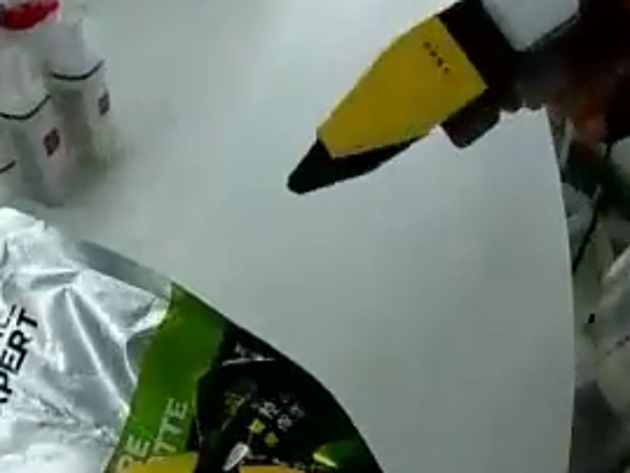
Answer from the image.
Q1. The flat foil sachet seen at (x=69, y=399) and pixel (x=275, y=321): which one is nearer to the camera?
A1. The flat foil sachet seen at (x=69, y=399) is nearer the lens.

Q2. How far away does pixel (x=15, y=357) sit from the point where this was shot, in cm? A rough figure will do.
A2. That's 11 centimetres.

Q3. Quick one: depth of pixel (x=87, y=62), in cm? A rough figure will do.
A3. The depth is 27 centimetres.

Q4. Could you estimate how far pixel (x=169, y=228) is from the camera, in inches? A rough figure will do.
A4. The camera is 12 inches from pixel (x=169, y=228).

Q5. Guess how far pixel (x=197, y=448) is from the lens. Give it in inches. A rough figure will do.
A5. It's 4 inches away.

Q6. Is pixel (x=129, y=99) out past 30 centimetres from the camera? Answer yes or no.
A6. Yes

